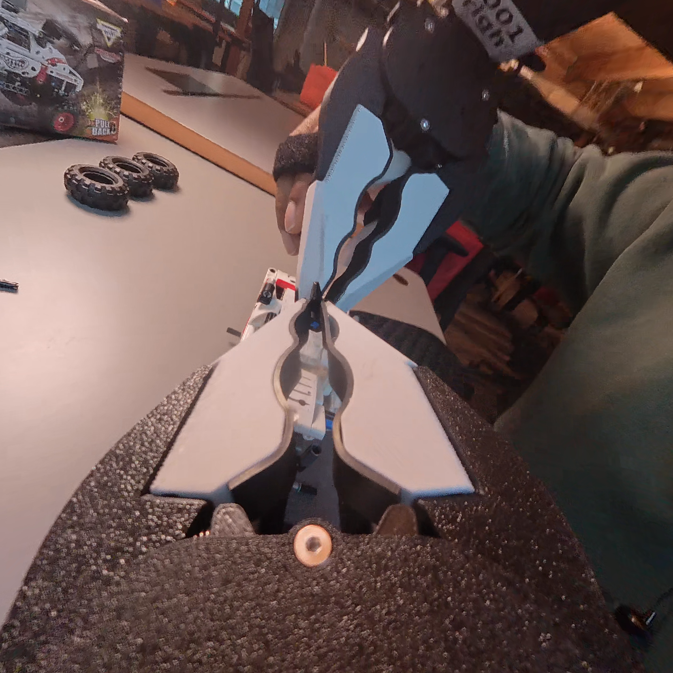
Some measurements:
what is distance of the bench at [101, 329] to the camera
I need it in centimetres.
23.0 centimetres
Depth estimate for the spot at pixel [609, 218], please. I need it in centimetres.
32.7 centimetres
Is the spot at pixel [516, 328] farther from the camera than the spot at pixel [317, 361], or is it the other way around?
the spot at pixel [516, 328]
From this vantage point, how far off is the spot at pixel [367, 146], in centimetres?
15.5 centimetres
Camera-to-spot at pixel [151, 73] range, in centimetres?
71.6 centimetres
